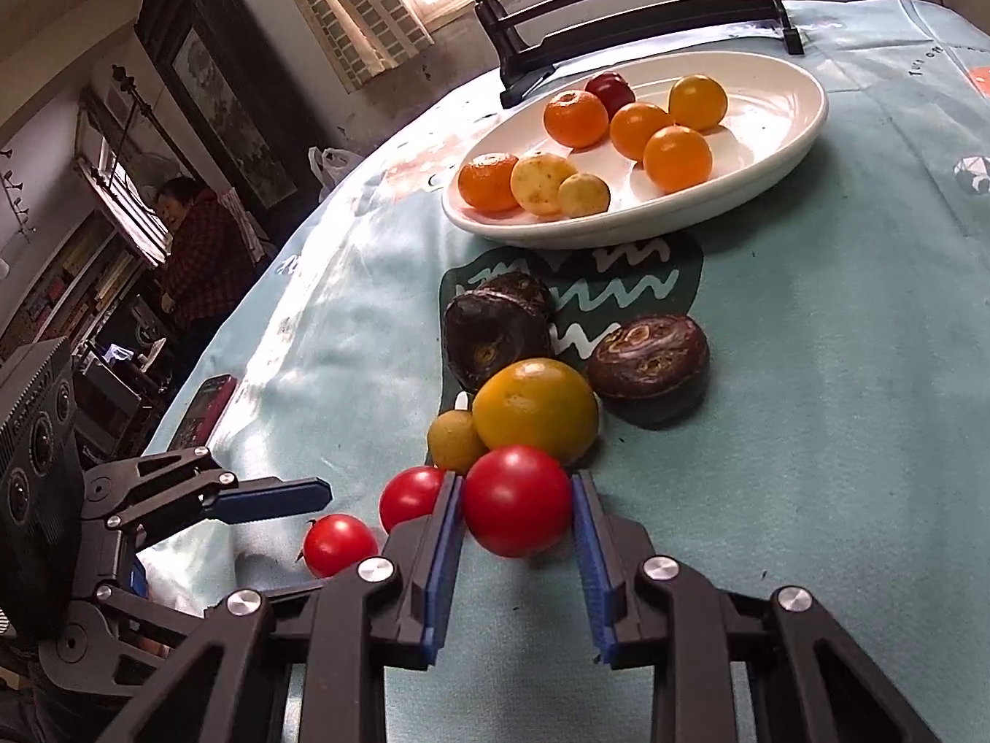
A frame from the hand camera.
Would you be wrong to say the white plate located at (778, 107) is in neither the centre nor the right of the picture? Yes.
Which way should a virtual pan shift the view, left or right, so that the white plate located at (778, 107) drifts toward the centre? Right.
